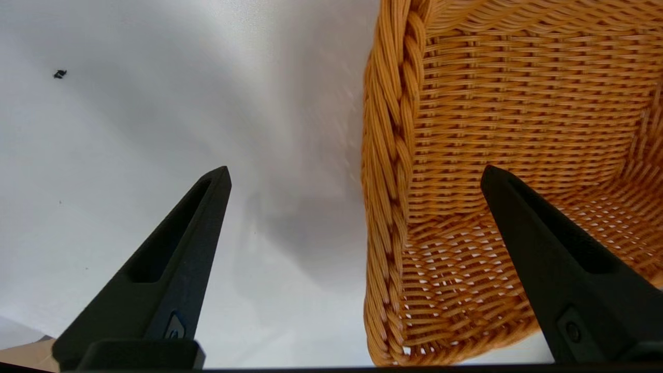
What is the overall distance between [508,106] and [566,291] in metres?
0.166

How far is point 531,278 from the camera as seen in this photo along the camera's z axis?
93mm

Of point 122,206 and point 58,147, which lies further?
point 122,206

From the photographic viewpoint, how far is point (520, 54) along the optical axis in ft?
0.659

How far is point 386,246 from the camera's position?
126mm

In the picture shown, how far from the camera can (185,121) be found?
0.169m

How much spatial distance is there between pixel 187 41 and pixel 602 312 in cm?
17.8

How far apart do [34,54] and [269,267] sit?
16.0 cm

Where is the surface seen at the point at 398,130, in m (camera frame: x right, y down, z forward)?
(0.020, -0.019, 0.107)

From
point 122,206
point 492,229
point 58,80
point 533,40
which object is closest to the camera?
point 58,80

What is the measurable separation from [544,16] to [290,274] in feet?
0.740

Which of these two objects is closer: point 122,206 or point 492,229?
point 122,206

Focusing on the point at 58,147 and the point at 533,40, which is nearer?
the point at 58,147

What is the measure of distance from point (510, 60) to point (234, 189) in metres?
0.182

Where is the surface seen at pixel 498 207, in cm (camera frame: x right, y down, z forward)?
(5.5, 0.6, 11.2)

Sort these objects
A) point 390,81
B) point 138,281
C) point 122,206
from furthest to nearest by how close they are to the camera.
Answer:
point 122,206 > point 390,81 > point 138,281

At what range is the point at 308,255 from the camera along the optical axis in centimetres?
23.3

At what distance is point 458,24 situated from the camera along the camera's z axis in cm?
18.1

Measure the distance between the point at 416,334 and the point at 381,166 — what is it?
0.112 metres

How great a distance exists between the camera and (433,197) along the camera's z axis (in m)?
0.227

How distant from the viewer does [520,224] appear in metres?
0.099

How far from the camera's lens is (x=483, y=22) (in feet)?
0.605

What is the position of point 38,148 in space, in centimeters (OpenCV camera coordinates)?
(-13.7, -2.0, 15.3)
